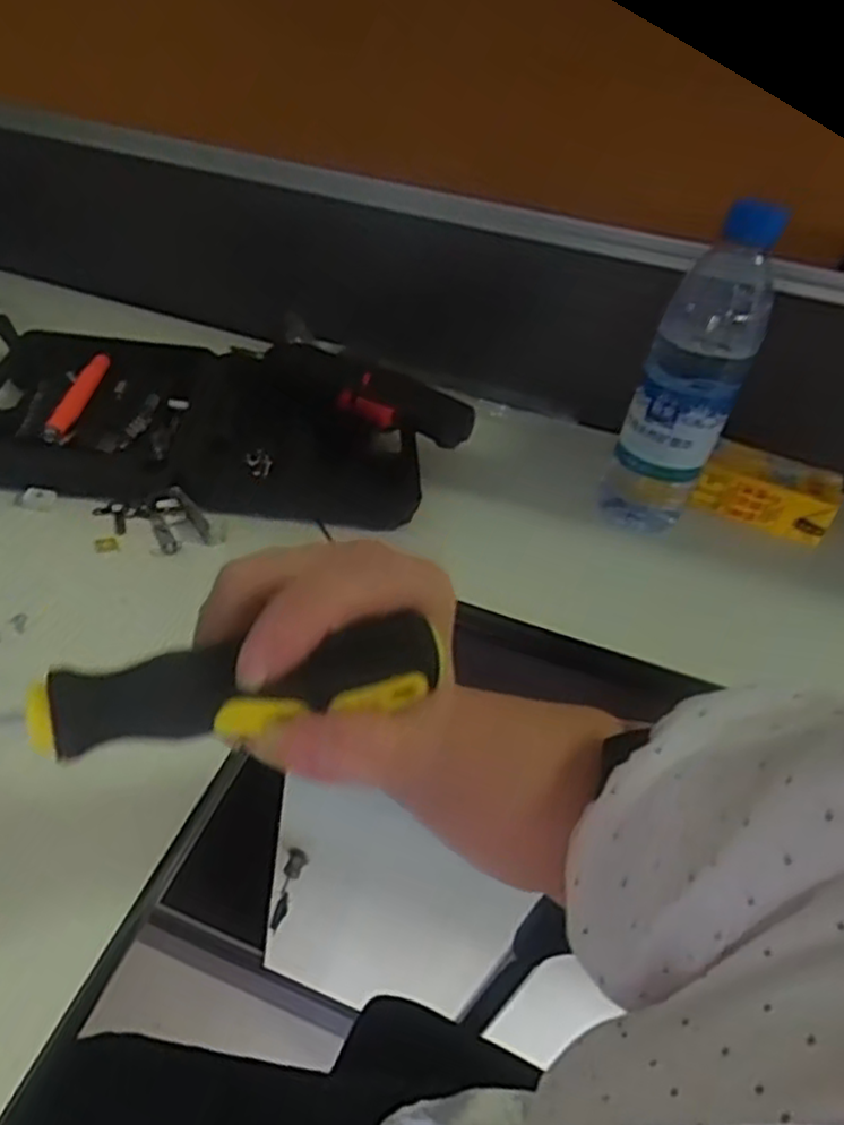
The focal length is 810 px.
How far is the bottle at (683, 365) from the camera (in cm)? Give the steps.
Opposite edges: (768, 202), (625, 524)
Physical size: about 23.7 cm
Apparent size = sqrt((768 - 625)^2 + (524 - 202)^2) = 352 px
Distance from the camera = focal length * physical size / apparent size = 810 * 23.7 / 352 = 54.5 cm
